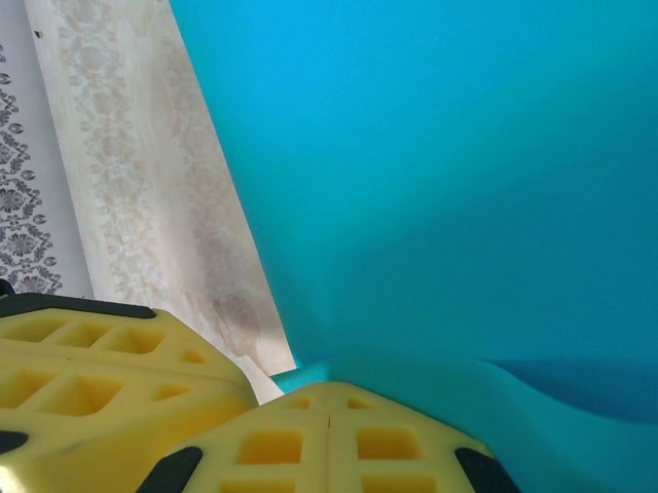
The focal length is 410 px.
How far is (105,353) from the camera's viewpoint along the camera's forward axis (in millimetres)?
81

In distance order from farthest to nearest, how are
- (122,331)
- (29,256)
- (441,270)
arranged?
(29,256) → (122,331) → (441,270)

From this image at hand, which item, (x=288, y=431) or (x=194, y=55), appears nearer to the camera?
(x=288, y=431)

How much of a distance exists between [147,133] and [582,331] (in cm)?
18.3

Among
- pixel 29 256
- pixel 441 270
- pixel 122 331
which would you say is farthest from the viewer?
pixel 29 256

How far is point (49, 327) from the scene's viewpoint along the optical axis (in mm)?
89

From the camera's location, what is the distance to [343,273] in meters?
0.086

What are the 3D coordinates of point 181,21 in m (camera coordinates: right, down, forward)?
(-0.045, -0.070, 0.122)

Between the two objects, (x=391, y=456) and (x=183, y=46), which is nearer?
(x=391, y=456)

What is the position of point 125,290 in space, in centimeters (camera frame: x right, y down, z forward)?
(-16.2, 3.1, 31.9)

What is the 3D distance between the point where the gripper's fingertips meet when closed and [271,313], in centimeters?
3.4

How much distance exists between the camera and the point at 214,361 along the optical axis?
0.082 meters

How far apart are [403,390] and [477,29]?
0.204 feet

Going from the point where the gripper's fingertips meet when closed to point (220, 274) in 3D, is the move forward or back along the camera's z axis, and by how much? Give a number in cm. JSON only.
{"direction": "forward", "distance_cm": 5.0}

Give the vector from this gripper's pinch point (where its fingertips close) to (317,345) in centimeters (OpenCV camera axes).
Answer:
(-0.4, -1.2, 0.7)

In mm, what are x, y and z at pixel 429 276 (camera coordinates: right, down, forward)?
(17, 4, 68)

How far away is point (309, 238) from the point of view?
9.3 centimetres

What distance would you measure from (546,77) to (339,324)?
0.203 feet

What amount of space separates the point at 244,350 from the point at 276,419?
0.072m

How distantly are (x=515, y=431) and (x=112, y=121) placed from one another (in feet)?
0.825

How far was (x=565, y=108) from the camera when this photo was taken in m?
0.046

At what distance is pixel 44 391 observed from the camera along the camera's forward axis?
6.9 centimetres

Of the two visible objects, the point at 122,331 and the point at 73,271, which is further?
the point at 73,271

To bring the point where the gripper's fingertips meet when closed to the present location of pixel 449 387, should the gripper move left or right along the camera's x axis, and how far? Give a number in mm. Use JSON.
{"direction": "right", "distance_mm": 20}

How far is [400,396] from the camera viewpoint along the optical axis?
80 millimetres

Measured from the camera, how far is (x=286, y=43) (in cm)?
8.4

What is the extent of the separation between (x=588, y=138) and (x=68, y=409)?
8.8 cm
